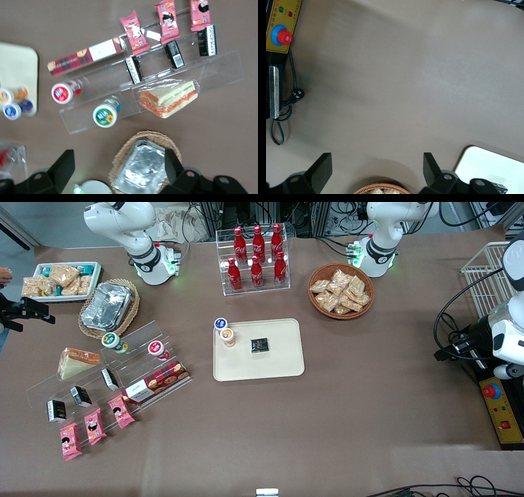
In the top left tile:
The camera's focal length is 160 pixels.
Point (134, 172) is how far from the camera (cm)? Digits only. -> 59.4
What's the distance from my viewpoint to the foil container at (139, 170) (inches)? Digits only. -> 23.3
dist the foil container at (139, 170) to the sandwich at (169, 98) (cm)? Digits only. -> 37.6
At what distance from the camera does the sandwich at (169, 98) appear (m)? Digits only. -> 0.339
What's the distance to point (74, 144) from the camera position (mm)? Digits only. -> 656
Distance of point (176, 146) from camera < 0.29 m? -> No.
